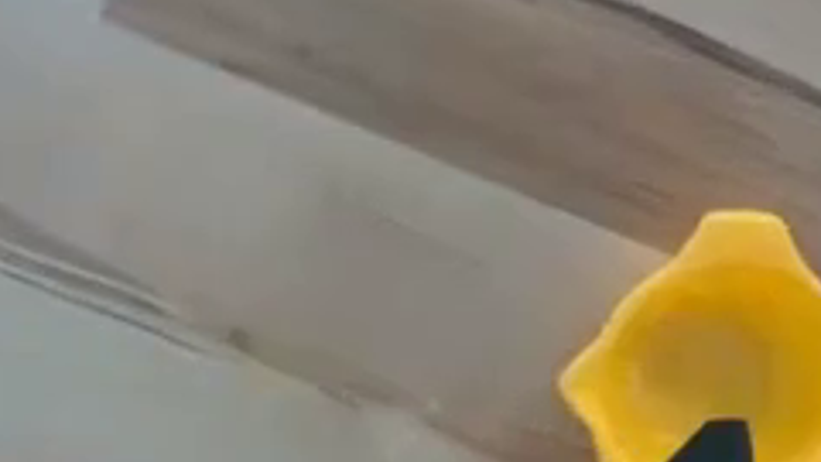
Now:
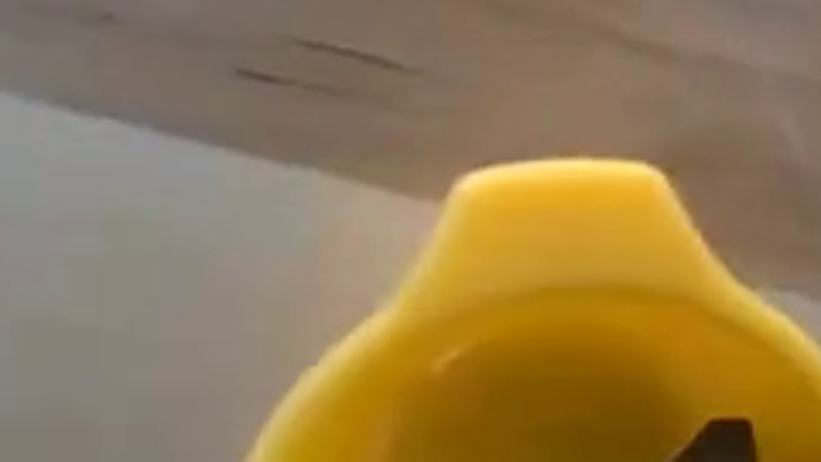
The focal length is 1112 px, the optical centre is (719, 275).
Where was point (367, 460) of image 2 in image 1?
[646, 362]
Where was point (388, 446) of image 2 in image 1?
[655, 358]
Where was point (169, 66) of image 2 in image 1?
[581, 189]
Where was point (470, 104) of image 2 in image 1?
[698, 218]
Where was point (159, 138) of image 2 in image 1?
[570, 219]
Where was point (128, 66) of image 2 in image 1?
[565, 188]
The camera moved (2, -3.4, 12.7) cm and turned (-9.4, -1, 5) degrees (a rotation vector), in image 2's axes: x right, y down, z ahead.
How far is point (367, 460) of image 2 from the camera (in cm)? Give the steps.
Match in image 1: (646, 362)
Lens distortion: small
With the camera's turn undone = (646, 362) rotated by (9.4, 1, -5) degrees = (665, 185)
Parallax in x = 665 - 367 = 298 px
Pixels from centre = 665 - 719 = -54 px
Depth = (focal length * move right - pixels from centre * move ahead) / parallax = (1112 * 2 - (-54) * 12.7) / 298 = (2224 - (-685.8)) / 298 = 2909.8 / 298 = 9.8 cm
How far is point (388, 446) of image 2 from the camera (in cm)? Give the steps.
Match in image 1: (655, 358)
Lens distortion: small
With the camera's turn undone = (655, 358) rotated by (9.4, 1, -5) degrees = (674, 180)
Parallax in x = 674 - 388 = 286 px
Pixels from centre = 674 - 719 = -45 px
Depth = (focal length * move right - pixels from centre * move ahead) / parallax = (1112 * 2 - (-45) * 12.7) / 286 = (2224 - (-571.5)) / 286 = 2795.5 / 286 = 9.8 cm
